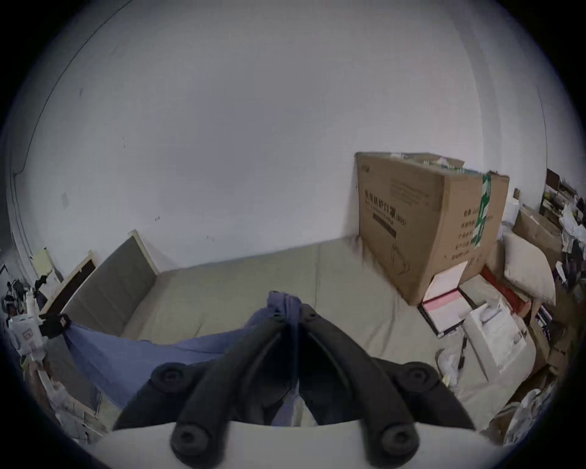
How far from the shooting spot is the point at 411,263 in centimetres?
55.5

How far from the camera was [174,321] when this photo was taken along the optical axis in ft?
2.186

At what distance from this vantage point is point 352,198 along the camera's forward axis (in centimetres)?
96.1

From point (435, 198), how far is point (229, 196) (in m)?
0.925

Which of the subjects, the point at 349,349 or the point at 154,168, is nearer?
the point at 349,349

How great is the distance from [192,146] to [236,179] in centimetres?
31.5

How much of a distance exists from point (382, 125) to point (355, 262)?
772 millimetres

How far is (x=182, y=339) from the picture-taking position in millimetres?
575

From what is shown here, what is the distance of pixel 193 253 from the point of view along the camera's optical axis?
3.448 ft

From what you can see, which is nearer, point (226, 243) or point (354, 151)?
point (354, 151)

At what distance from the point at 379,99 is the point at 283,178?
712 millimetres

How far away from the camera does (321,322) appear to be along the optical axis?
84 mm

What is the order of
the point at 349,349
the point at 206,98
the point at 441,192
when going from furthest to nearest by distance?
the point at 206,98 > the point at 441,192 > the point at 349,349

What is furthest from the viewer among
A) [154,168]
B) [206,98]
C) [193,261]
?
[193,261]

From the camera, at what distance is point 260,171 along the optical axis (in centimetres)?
85.2

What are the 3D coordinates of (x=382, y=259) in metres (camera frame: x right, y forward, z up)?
(0.452, 0.798, -0.127)

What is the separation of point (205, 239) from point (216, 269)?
204 mm

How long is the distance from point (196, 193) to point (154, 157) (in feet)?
1.199

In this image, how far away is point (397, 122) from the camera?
0.729 metres

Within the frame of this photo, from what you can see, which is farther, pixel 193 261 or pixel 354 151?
pixel 193 261

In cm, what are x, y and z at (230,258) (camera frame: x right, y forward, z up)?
(-41.1, 108.9, -15.7)

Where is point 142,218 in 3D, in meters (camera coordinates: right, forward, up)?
(-1.037, 0.893, 0.115)

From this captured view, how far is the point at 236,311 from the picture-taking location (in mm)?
701
